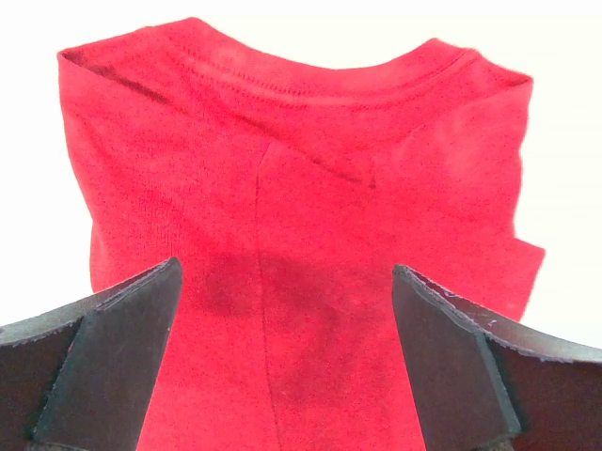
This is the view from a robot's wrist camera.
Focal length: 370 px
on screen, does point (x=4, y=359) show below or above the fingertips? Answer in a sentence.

Point (x=4, y=359) appears below the fingertips in the 2D image.

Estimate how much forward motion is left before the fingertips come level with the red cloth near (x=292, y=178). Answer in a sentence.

The remaining forward travel before the fingers are even with the red cloth near (x=292, y=178) is 6.6 cm.

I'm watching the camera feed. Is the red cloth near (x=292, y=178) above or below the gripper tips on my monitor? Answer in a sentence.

In the photo, the red cloth near (x=292, y=178) is above the gripper tips.

